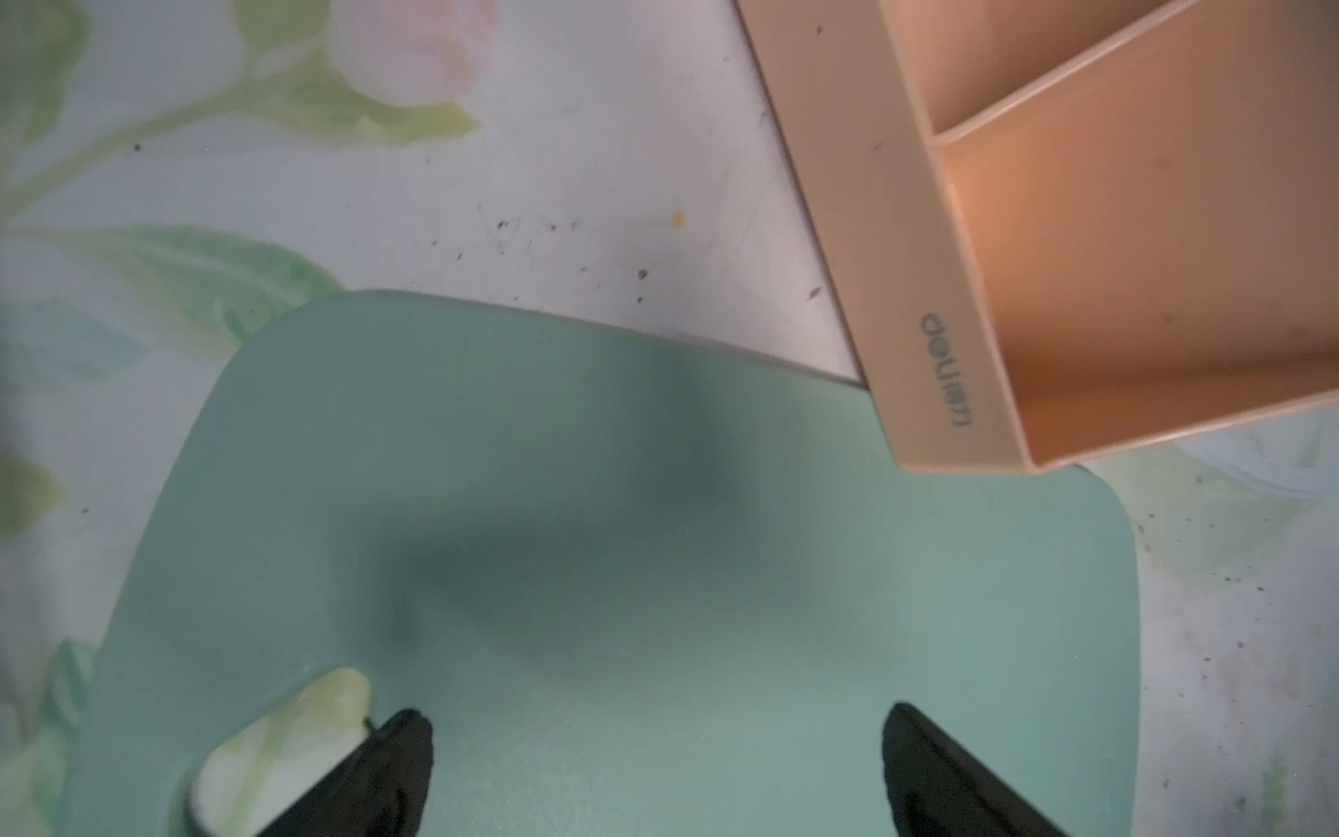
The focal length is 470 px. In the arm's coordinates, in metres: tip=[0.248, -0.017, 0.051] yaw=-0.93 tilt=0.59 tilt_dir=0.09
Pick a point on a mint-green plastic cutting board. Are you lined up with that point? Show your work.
Mint-green plastic cutting board: pixel (616, 547)
Spot straight below the gripper: (610, 623)
Error right in the image ≈ 0.001 m
Error up in the image ≈ 0.020 m
Image right, in the arm's axes = (cos(yaw), sin(yaw)) = (cos(-0.93), sin(-0.93)) = (0.598, -0.802)
Image up, in the arm's axes = (-sin(yaw), cos(yaw)) = (0.802, 0.598)
Move = error right × image right + error up × image up = 0.001 × (0.598, -0.802) + 0.020 × (0.802, 0.598) = (0.017, 0.011) m
New position = tip + move = (0.248, -0.017) + (0.017, 0.011) = (0.265, -0.006) m
Distance to move = √(0.017² + 0.011²) = 0.02025 m
Lined up (within 0.02 m)? 0.02025 ≥ 0.02, so no
